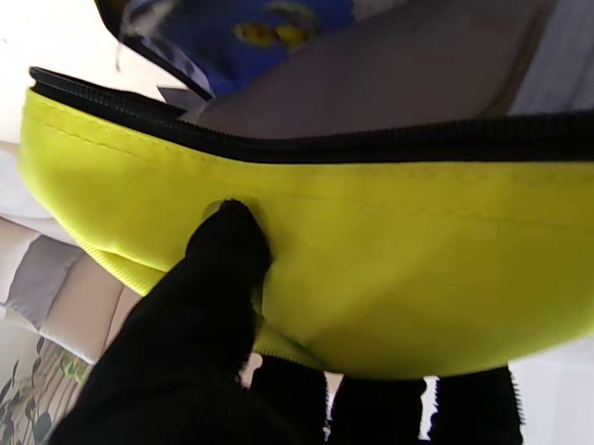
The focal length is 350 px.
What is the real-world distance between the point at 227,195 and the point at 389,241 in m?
0.052

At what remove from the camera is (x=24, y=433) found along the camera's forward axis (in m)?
0.616

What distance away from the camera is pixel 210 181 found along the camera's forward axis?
0.112 metres

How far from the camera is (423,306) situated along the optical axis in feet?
0.271

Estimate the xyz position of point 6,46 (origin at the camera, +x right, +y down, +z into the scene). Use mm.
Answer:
(-318, -193, 381)

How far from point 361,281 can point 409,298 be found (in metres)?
0.012

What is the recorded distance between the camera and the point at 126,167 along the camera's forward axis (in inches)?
4.69

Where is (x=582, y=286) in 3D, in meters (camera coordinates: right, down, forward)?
(0.057, 0.013, 0.070)

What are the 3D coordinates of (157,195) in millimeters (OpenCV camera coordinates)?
(-47, -9, 118)

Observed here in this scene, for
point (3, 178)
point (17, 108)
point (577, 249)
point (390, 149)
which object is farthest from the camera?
point (3, 178)

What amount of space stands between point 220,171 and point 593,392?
1.927 feet

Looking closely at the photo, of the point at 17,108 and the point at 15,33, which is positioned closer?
the point at 15,33

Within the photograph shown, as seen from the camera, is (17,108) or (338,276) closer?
(338,276)

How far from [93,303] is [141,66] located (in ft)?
1.772

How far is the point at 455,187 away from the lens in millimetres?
80

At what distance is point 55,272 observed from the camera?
756 mm

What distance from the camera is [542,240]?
7.2 cm

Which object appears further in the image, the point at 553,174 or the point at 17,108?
the point at 17,108

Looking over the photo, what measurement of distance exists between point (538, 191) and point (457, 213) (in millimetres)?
16

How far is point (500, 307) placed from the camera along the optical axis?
0.249 feet

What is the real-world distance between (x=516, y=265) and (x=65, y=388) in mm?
797

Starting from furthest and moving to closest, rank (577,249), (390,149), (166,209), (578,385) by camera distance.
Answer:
(578,385), (166,209), (390,149), (577,249)

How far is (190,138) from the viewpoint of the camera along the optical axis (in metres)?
0.114
